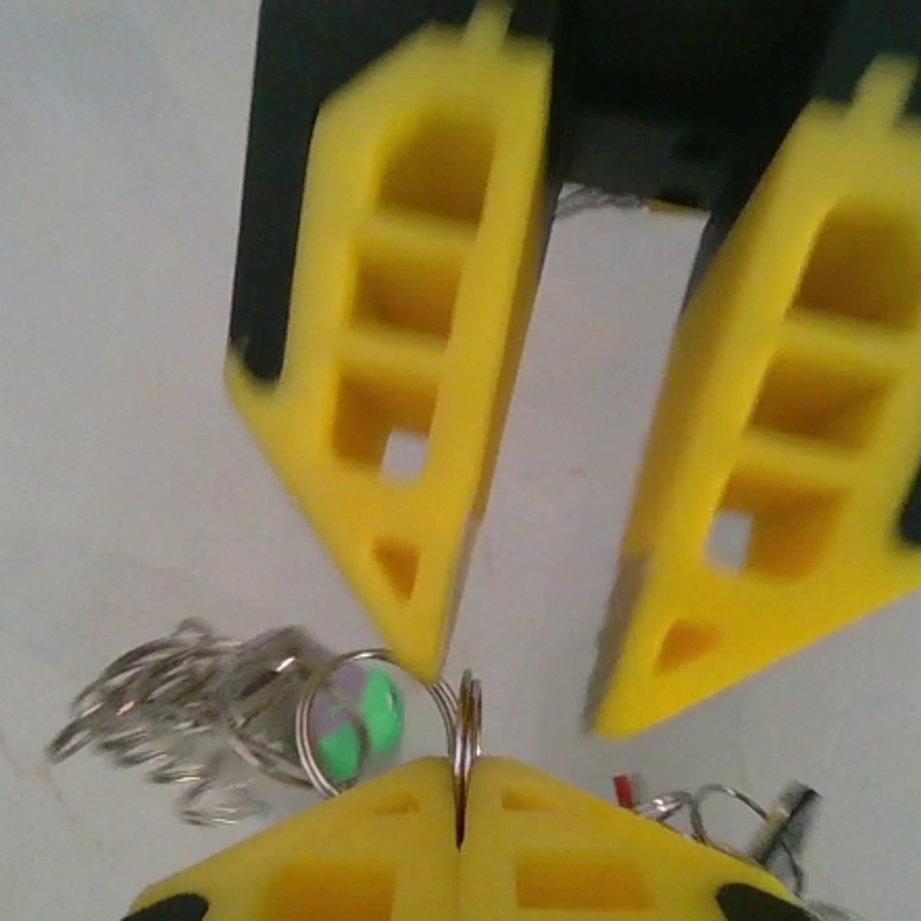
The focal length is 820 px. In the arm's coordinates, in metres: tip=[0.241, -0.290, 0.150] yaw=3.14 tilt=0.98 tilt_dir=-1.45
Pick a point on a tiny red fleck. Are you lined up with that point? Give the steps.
Tiny red fleck: at (621, 788)
Where the gripper would land if it went straight down: (568, 893)
Error right in the picture ≈ 0.016 m
Error up in the picture ≈ 0.024 m
Picture right, in the arm's axes = (cos(yaw), sin(yaw)) = (cos(3.14), sin(3.14)) = (-1.000, 0.002)
Picture up, in the arm's axes = (-sin(yaw), cos(yaw)) = (-0.002, -1.000)
Move = error right · picture right + error up · picture up = 0.016 · (-1.000, 0.002) + 0.024 · (-0.002, -1.000) = (-0.016, -0.024) m
Goal = tip + move = (0.241, -0.290) + (-0.016, -0.024) = (0.225, -0.314) m
Length of the move = √((-0.016)² + (-0.024)²) = 0.029 m
Lined up (within 0.02 m)? 0.029 ≥ 0.02, so no
